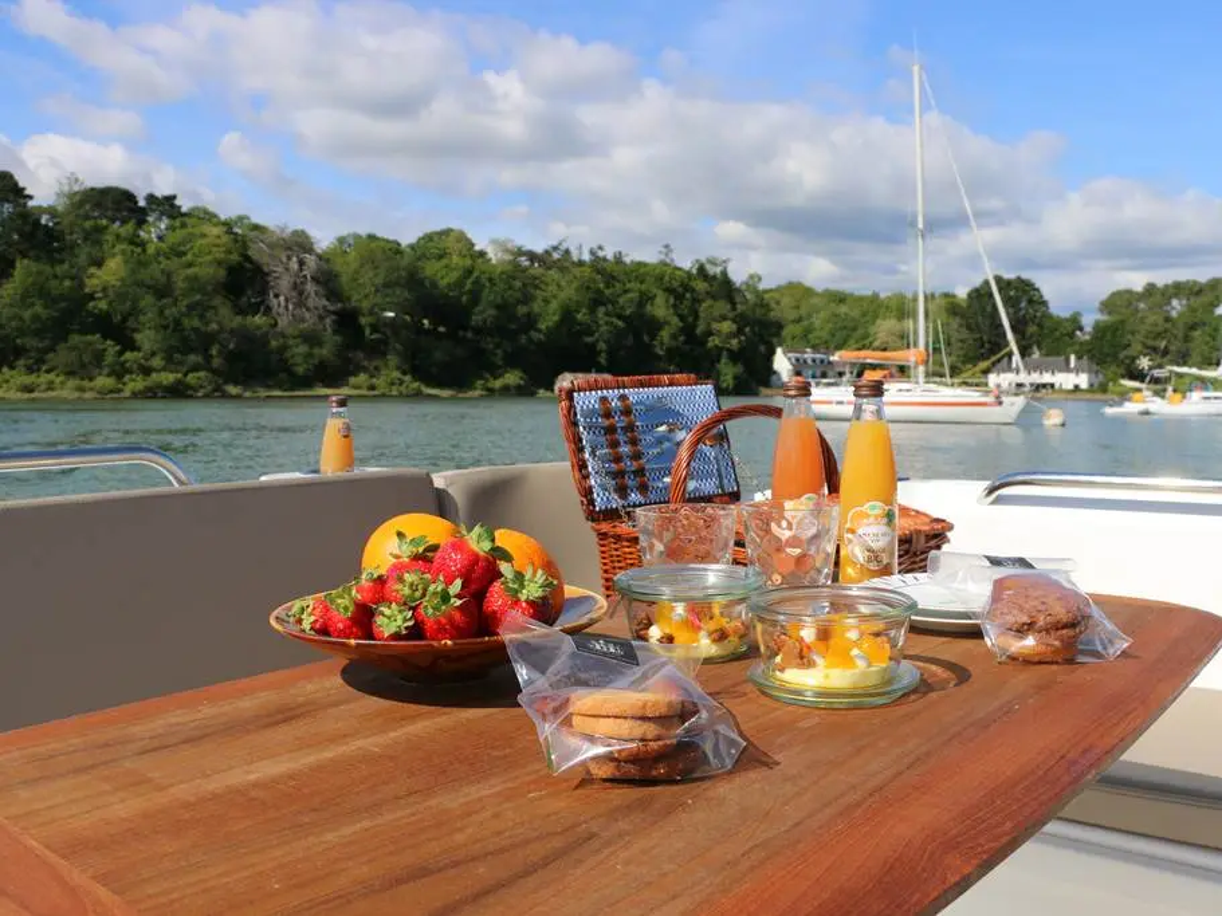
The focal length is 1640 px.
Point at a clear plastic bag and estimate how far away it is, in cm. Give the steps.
Location: (619, 706)
Edges: (506, 647), (737, 759)
Apparent span = sqrt((737 - 506)^2 + (759 - 647)^2) = 257 px
Real span ≈ 16.1 cm
Depth = focal length * real span / apparent span = 1640 * 16.1 / 257 = 102.7 cm
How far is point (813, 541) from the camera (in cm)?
134.2
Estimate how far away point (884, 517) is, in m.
1.40
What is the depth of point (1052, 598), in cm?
126.3
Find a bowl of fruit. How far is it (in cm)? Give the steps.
Location: (437, 601)
Edges: (268, 620), (598, 596)
Apparent span = sqrt((598 - 268)^2 + (620 - 596)^2) = 331 px
Real span ≈ 23.7 cm
Depth = focal length * real span / apparent span = 1640 * 23.7 / 331 = 117.4 cm
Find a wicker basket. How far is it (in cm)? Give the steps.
Location: (699, 435)
Edges: (570, 453), (949, 531)
Apparent span = sqrt((949 - 570)^2 + (531 - 453)^2) = 387 px
Real span ≈ 41.5 cm
Depth = focal length * real span / apparent span = 1640 * 41.5 / 387 = 175.9 cm
